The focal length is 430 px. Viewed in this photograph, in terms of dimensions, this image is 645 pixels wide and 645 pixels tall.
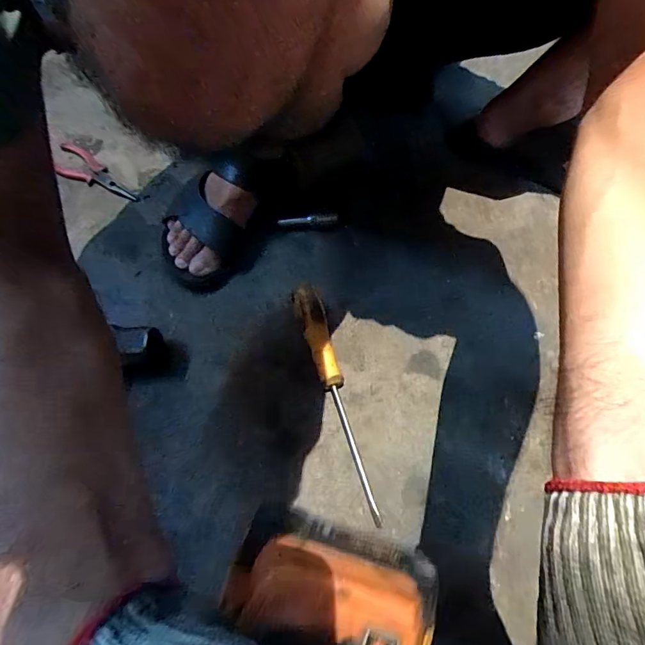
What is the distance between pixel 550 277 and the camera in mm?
515

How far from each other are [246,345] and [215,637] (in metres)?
0.379

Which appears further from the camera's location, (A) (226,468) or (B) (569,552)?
(A) (226,468)

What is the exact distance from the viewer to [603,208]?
185mm

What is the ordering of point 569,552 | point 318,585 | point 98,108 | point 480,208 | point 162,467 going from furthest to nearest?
1. point 98,108
2. point 480,208
3. point 162,467
4. point 318,585
5. point 569,552

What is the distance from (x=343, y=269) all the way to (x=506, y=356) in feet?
0.696

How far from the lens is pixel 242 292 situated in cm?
50.5

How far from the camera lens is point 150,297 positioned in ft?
1.691

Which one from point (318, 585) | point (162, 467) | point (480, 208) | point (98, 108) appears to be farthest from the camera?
point (98, 108)

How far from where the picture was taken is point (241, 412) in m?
0.456

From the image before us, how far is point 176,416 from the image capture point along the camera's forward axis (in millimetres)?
427

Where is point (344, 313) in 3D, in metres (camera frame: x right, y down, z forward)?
(0.025, -0.011, 0.495)

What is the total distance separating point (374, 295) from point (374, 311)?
22mm

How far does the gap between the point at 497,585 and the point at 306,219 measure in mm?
425

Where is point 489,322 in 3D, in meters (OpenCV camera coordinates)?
(0.191, 0.000, 0.491)

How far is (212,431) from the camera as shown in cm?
43.1

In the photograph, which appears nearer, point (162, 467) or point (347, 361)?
point (162, 467)

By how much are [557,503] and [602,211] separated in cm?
12.3

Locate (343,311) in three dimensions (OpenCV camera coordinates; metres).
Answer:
(0.024, -0.012, 0.496)

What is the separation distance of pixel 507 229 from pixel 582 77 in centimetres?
17.8

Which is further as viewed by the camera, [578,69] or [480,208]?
[480,208]

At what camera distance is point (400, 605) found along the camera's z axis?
19.7cm

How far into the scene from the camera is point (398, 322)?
49.1cm
